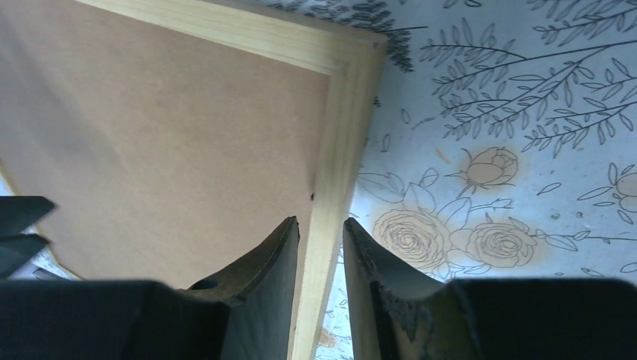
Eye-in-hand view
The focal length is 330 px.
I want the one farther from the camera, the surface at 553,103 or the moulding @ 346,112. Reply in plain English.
Between the surface at 553,103 and the moulding @ 346,112, the greater distance from the camera belongs to the moulding @ 346,112.

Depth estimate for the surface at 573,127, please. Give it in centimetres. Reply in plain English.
From the viewpoint of this photo, the surface at 573,127 is 11 cm away.

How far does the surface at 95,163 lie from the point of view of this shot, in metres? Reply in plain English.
The z-distance from the camera to the surface at 95,163 is 0.27 m.

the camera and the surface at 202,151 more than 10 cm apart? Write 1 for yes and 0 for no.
1

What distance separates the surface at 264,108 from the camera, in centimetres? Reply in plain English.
The surface at 264,108 sits 16 cm from the camera.

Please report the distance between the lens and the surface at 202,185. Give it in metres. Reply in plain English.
The surface at 202,185 is at a depth of 0.21 m.

